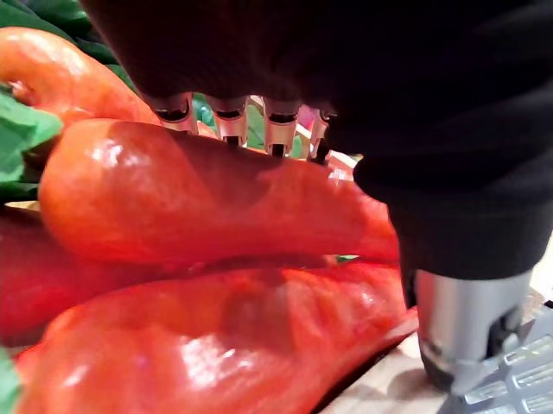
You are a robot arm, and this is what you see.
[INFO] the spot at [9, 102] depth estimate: 4 inches.
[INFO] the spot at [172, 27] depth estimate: 2 inches.
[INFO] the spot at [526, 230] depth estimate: 2 inches.
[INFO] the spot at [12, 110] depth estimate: 4 inches.
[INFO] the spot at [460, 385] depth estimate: 4 inches.
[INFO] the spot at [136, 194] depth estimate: 3 inches.
